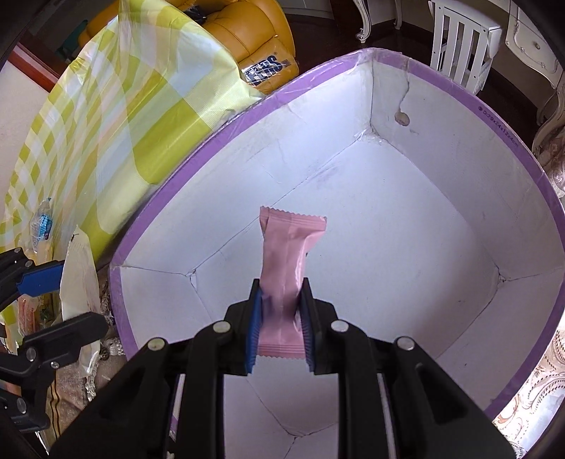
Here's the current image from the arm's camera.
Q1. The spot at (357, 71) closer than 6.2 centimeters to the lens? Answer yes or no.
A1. No

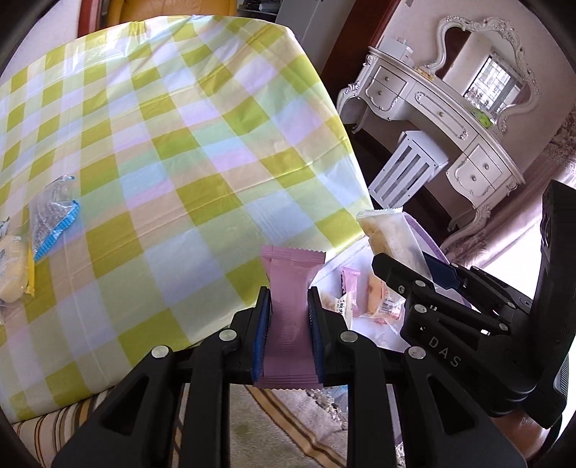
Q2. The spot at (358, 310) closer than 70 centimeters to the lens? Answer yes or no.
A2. Yes

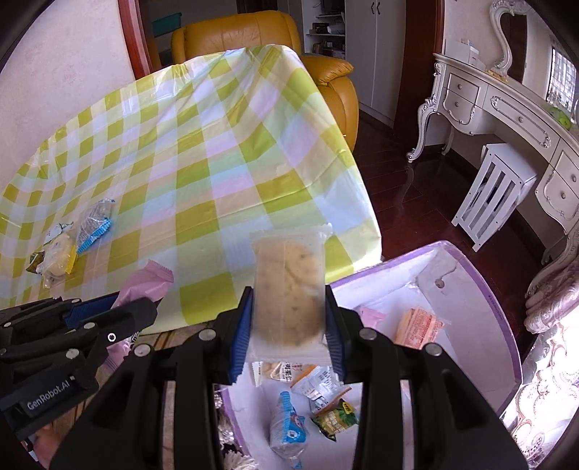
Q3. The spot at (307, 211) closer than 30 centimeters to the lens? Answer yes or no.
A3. Yes

